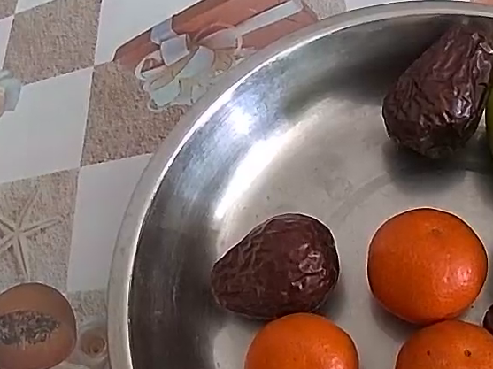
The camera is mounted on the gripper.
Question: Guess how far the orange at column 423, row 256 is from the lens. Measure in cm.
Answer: 16.9 cm

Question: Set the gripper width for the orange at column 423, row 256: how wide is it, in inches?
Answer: 1.5 in

